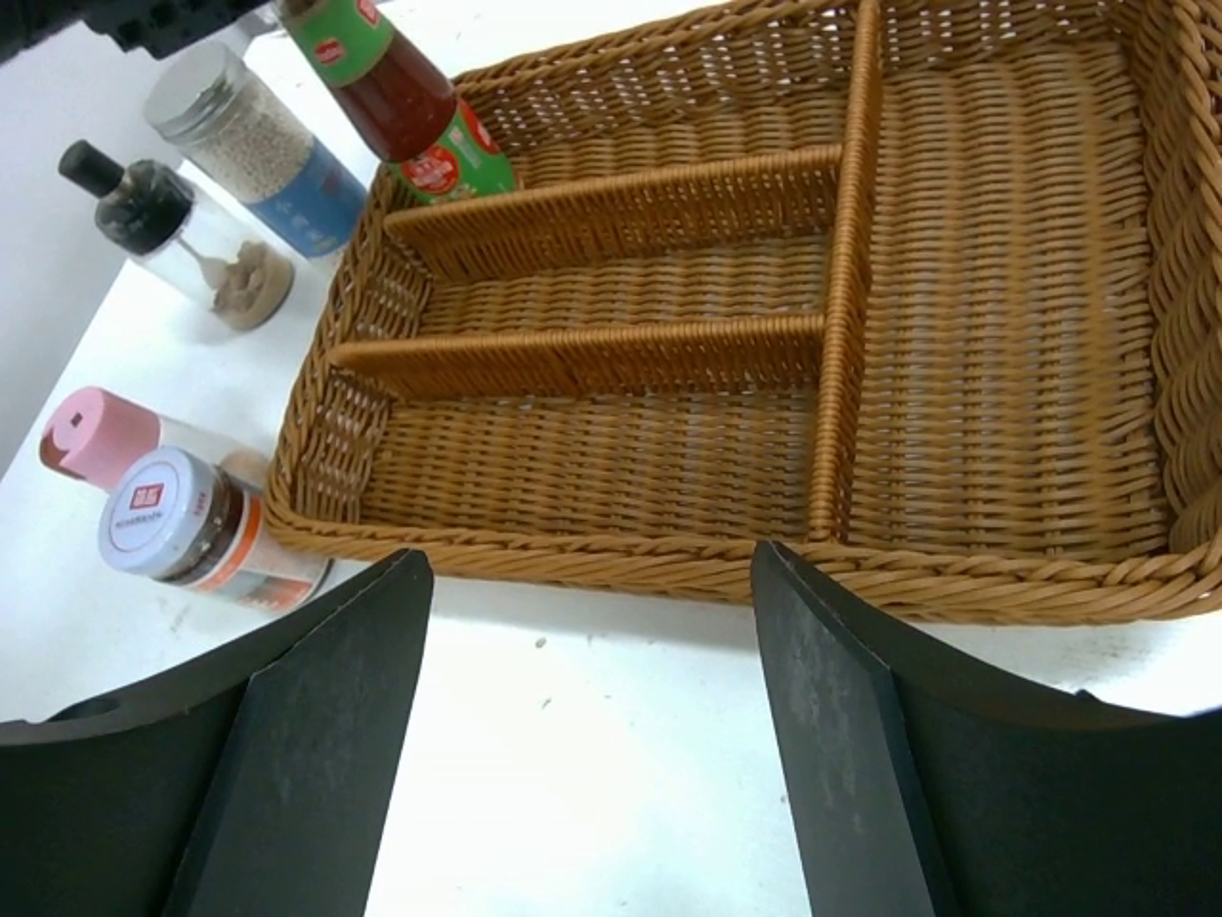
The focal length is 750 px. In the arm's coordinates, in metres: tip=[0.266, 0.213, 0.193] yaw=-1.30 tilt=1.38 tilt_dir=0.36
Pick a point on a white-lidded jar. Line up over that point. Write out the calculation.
White-lidded jar: pixel (184, 526)
Going straight down, the gripper lands at: (787, 707)
Offset right in the picture ~ -0.241 m
Offset up in the picture ~ 0.084 m
Picture right, in the arm's axes = (cos(yaw), sin(yaw)) = (cos(-1.30), sin(-1.30)) = (0.267, -0.964)
Picture up, in the arm's axes = (-sin(yaw), cos(yaw)) = (0.964, 0.267)
Move = offset right * picture right + offset up * picture up = -0.241 * (0.267, -0.964) + 0.084 * (0.964, 0.267) = (0.017, 0.255) m
Goal = tip + move = (0.266, 0.213) + (0.017, 0.255) = (0.283, 0.468) m
Distance to move = sqrt(0.017**2 + 0.255**2) = 0.256 m
Lined up to begin with (within 0.02 m)? 0.256 >= 0.02, so no
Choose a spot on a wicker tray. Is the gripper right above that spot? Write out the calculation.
Wicker tray: pixel (999, 457)
Going straight down, the gripper lands at: (787, 707)
Offset right in the picture ~ 0.094 m
Offset up in the picture ~ 0.083 m
Picture right, in the arm's axes = (cos(yaw), sin(yaw)) = (cos(-1.30), sin(-1.30)) = (0.267, -0.964)
Picture up, in the arm's axes = (-sin(yaw), cos(yaw)) = (0.964, 0.267)
Move = offset right * picture right + offset up * picture up = 0.094 * (0.267, -0.964) + 0.083 * (0.964, 0.267) = (0.105, -0.068) m
Goal = tip + move = (0.266, 0.213) + (0.105, -0.068) = (0.371, 0.145) m
Distance to move = sqrt(0.105**2 + (-0.068)**2) = 0.125 m
Lined up (within 0.02 m)? 0.125 >= 0.02, so no
